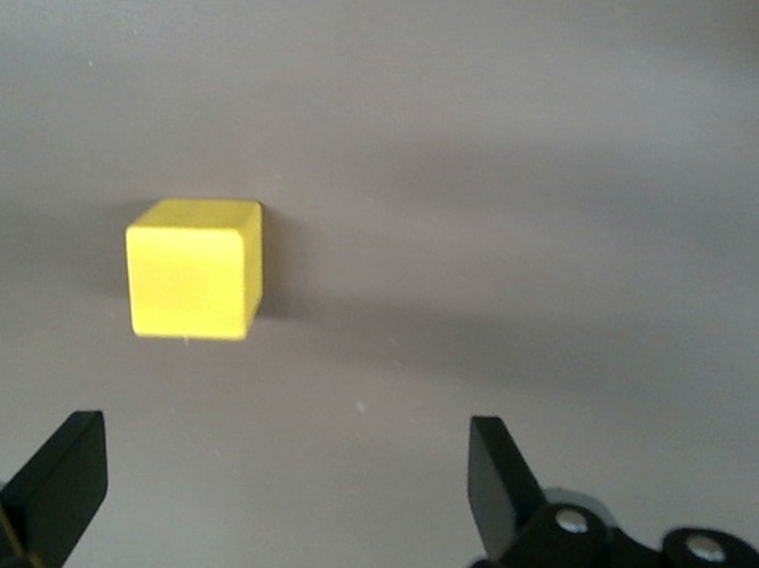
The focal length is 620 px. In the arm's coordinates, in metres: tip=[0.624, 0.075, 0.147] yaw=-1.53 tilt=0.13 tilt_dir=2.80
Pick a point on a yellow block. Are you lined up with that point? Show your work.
Yellow block: at (192, 250)
Going straight down, the gripper lands at: (323, 255)
Gap right in the image ≈ -0.052 m
Gap up in the image ≈ 0.018 m
Image right, in the arm's axes = (cos(yaw), sin(yaw)) = (cos(-1.53), sin(-1.53)) = (0.041, -0.999)
Image up, in the arm's axes = (-sin(yaw), cos(yaw)) = (0.999, 0.041)
Move = gap right × image right + gap up × image up = -0.052 × (0.041, -0.999) + 0.018 × (0.999, 0.041) = (0.016, 0.053) m
Goal = tip + move = (0.624, 0.075) + (0.016, 0.053) = (0.640, 0.128) m
Distance to move = √(0.016² + 0.053²) = 0.055 m
Lined up (within 0.02 m)? 0.055 ≥ 0.02, so no
